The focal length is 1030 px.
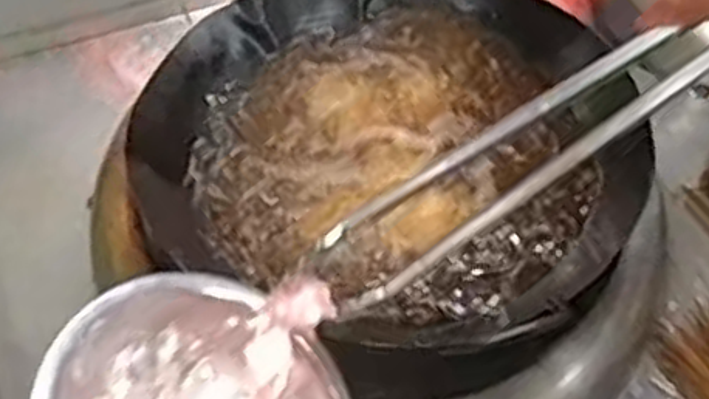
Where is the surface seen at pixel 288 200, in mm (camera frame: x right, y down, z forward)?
(-56, 0, 897)

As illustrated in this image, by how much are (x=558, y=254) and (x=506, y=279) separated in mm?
50

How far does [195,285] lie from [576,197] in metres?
0.404

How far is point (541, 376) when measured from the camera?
89.9 centimetres

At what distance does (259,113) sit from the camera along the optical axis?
37.92 inches

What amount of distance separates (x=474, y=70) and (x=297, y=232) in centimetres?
24.8

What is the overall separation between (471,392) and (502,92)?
279 mm

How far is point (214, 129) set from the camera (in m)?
0.954

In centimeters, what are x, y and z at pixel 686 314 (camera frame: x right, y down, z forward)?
(31.2, 10.8, 96.0)

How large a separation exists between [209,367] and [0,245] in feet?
1.731

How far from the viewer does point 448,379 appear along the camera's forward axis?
905 millimetres

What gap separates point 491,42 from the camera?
3.282 ft

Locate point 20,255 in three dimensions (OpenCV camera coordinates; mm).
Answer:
(-342, 57, 1079)

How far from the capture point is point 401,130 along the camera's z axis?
0.939 metres

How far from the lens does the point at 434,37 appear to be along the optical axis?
1020mm

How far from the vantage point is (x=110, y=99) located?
1213 millimetres

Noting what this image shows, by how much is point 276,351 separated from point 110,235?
436 millimetres

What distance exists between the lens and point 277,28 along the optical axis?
1.007 m
